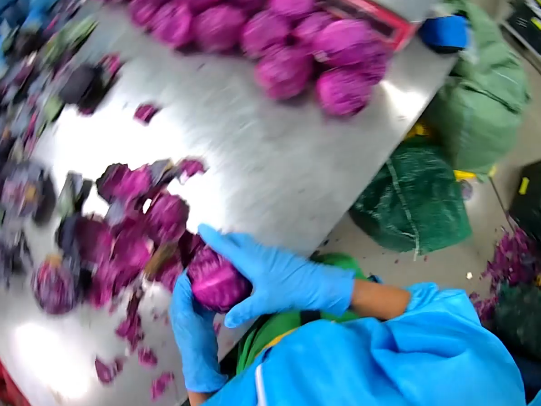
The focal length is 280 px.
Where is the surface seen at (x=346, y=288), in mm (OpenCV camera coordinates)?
(85, 95, 295)

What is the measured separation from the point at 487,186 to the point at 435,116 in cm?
80.8

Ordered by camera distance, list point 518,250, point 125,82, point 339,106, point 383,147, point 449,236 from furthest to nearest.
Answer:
point 518,250, point 449,236, point 125,82, point 383,147, point 339,106

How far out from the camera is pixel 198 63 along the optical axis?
1.865ft

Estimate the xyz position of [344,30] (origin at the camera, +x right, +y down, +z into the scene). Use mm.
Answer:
(115, -282, 383)

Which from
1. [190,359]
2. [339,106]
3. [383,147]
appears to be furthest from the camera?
[383,147]

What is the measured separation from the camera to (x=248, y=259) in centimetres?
31.7

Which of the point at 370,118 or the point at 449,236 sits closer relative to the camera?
the point at 370,118

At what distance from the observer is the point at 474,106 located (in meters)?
0.579

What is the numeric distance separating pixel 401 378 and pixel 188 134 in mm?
534

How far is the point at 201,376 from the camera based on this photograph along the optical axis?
0.305 m

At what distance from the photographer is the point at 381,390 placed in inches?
6.72

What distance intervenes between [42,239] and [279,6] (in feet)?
2.414

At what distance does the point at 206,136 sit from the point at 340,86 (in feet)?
0.897

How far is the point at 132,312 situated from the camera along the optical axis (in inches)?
18.90

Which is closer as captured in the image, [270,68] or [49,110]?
[270,68]

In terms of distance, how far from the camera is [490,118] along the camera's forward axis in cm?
55.4

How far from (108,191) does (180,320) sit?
12.75 inches

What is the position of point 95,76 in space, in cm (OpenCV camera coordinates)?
(-43.4, -30.8, 53.8)

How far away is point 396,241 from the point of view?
3.143 feet

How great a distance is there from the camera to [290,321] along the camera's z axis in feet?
1.406

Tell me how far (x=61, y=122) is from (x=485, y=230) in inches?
75.38

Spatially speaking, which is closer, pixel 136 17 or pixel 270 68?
pixel 270 68
